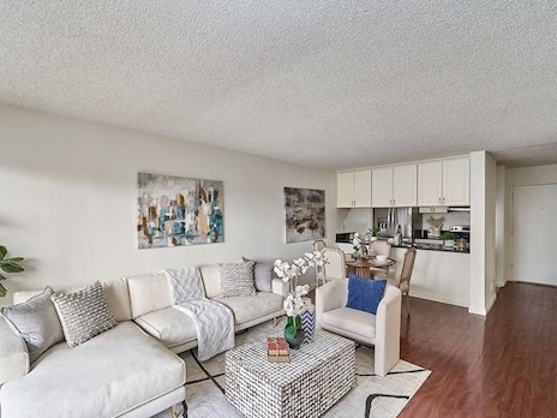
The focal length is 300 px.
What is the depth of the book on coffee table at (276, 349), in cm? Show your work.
Endpoints: (278, 336), (278, 362)
True span ≈ 18.4 cm
Apparent span = 362 - 336 = 26 px
Depth = focal length × true span / apparent span = 300 × 18.4 / 26 = 212.3 cm
